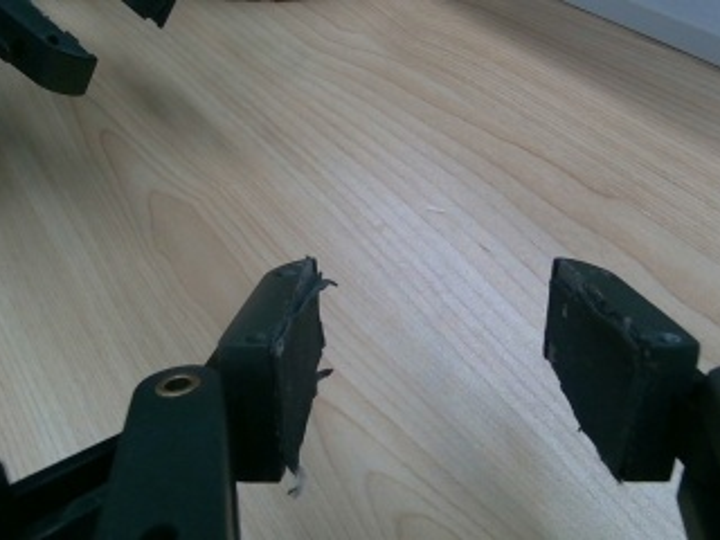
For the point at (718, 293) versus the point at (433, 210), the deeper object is the point at (433, 210).
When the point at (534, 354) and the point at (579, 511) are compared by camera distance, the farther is the point at (534, 354).
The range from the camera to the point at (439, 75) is 0.225 meters.
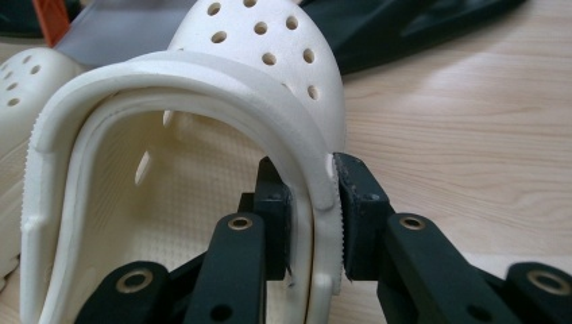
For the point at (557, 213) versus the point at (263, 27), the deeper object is the point at (557, 213).
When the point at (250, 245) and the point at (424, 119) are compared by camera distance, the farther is the point at (424, 119).
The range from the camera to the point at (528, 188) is 0.186 meters.
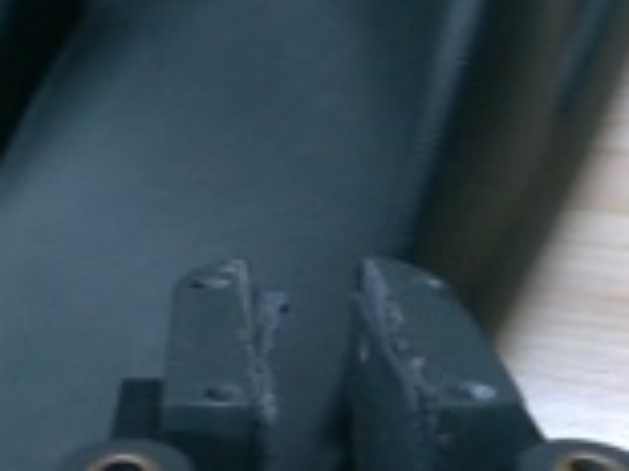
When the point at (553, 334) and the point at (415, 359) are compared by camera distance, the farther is the point at (553, 334).
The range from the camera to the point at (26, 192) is 0.165 meters.
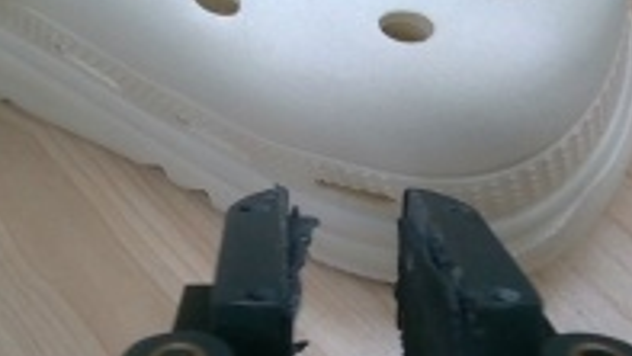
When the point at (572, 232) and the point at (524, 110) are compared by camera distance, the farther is the point at (572, 232).
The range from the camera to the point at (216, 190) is 0.173 meters.
